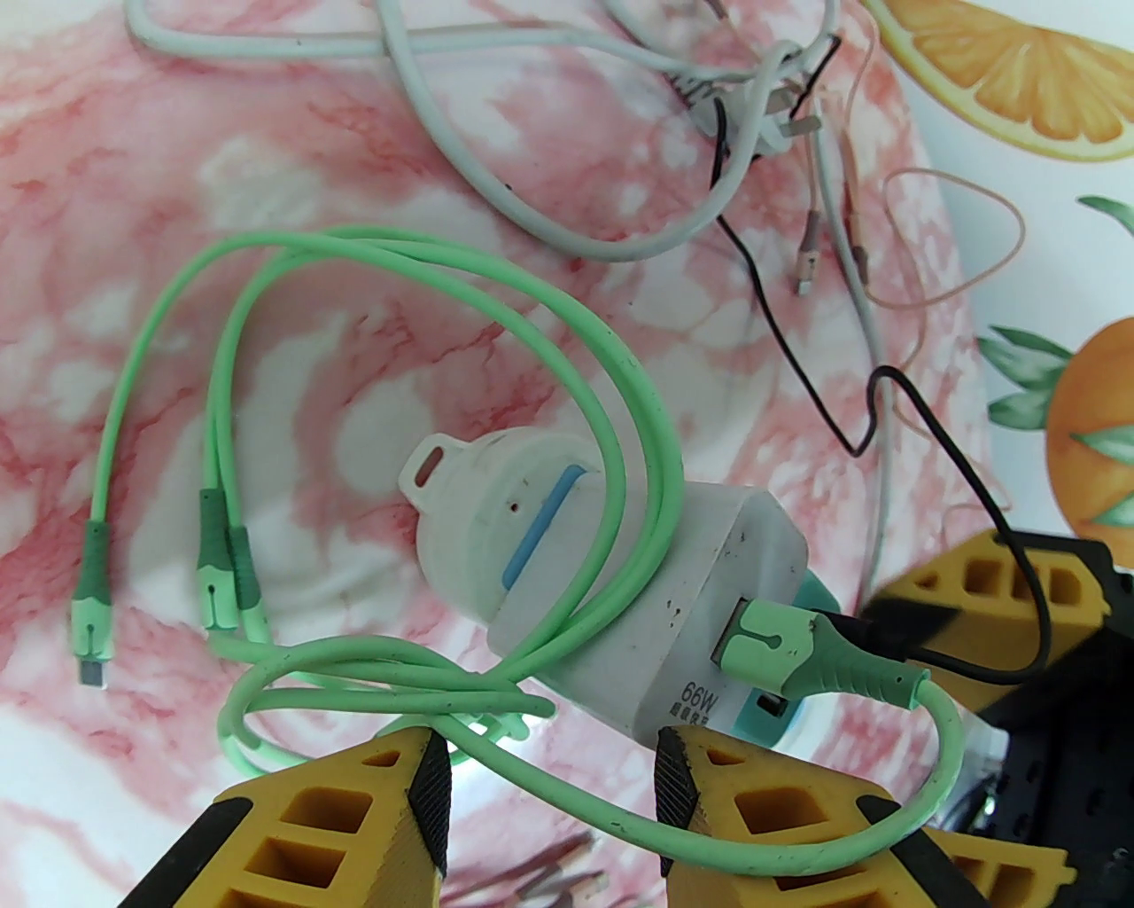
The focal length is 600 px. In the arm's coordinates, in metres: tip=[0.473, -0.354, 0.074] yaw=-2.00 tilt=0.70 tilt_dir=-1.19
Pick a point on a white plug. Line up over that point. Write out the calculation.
White plug: at (620, 657)
Going straight down, the gripper lands at: (511, 727)
Gap right in the picture ≈ 0.017 m
Gap up in the picture ≈ 0.012 m
Picture right, in the arm's axes = (cos(yaw), sin(yaw)) = (cos(-2.00), sin(-2.00)) = (-0.416, -0.909)
Picture up, in the arm's axes = (-sin(yaw), cos(yaw)) = (0.909, -0.416)
Move = gap right × picture right + gap up × picture up = 0.017 × (-0.416, -0.909) + 0.012 × (0.909, -0.416) = (0.004, -0.020) m
Target = tip + move = (0.473, -0.354) + (0.004, -0.020) = (0.477, -0.374) m
Distance to move = √(0.004² + (-0.020)²) = 0.02040 m
Lined up to begin with (within 0.02 m)? 0.02040 ≥ 0.02, so no
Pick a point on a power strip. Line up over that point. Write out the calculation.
Power strip: at (483, 524)
Going straight down, the gripper lands at: (511, 727)
Gap right in the picture ≈ 0.011 m (measured in the arm's xy plane; from this camera angle, the point appears left of the landing spot)
Gap up in the picture ≈ 0.031 m
Picture right, in the arm's axes = (cos(yaw), sin(yaw)) = (cos(-2.00), sin(-2.00)) = (-0.416, -0.909)
Picture up, in the arm's axes = (-sin(yaw), cos(yaw)) = (0.909, -0.416)
Move = gap right × picture right + gap up × picture up = 0.011 × (-0.416, -0.909) + 0.031 × (0.909, -0.416) = (0.024, -0.023) m
Target = tip + move = (0.473, -0.354) + (0.024, -0.023) = (0.497, -0.377) m
Distance to move = √(0.024² + (-0.023)²) = 0.033 m
Lined up to begin with (within 0.02 m)? 0.033 ≥ 0.02, so no
